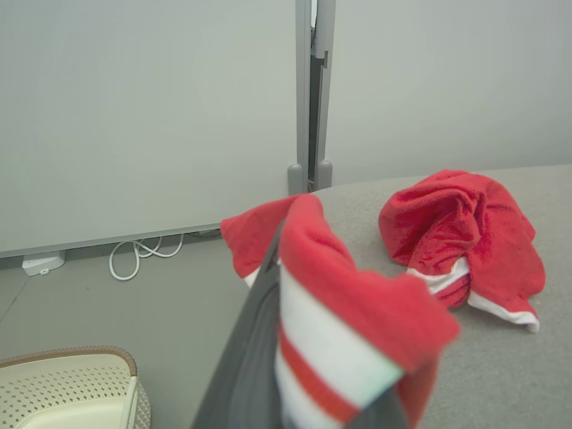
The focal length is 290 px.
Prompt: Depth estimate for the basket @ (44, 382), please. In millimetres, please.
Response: The basket @ (44, 382) sits about 488 mm away.

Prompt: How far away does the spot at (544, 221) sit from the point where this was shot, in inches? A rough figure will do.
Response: About 14 in from the camera.

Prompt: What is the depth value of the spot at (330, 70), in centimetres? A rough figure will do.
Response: It's about 61 cm away.

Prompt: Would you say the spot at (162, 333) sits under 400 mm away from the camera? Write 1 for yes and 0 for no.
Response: 0

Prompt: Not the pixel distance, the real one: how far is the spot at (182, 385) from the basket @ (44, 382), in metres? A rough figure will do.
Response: Approximately 0.22 m.

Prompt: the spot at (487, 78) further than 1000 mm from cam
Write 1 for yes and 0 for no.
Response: 0

